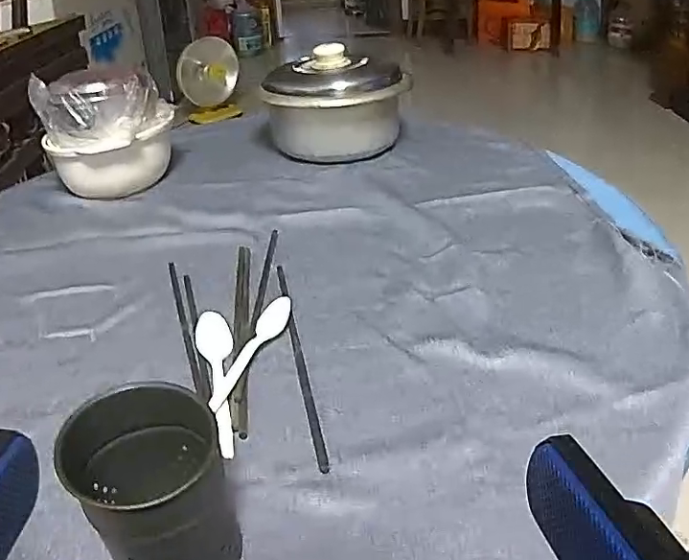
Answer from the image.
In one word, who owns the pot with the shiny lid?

Unknown

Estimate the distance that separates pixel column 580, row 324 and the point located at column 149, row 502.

The distance of pixel column 580, row 324 from the point located at column 149, row 502 is about 0.37m.

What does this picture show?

A round table covered with a grey cloth holds a dark cup, white spoons, dark chopsticks, a white bowl with clear plastic on it and a lidded pot, with a gripper's blue-padded fingers at the edges.

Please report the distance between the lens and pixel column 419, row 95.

Seen from the camera, pixel column 419, row 95 lies at a depth of 3.03m.

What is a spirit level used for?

A spirit level is used to check whether a surface is perfectly horizontal or vertical.

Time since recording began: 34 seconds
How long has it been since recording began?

It has been 34 seconds since recording began.

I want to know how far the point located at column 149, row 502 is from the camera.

Seen from the camera, the point located at column 149, row 502 lies at a depth of 0.22m.

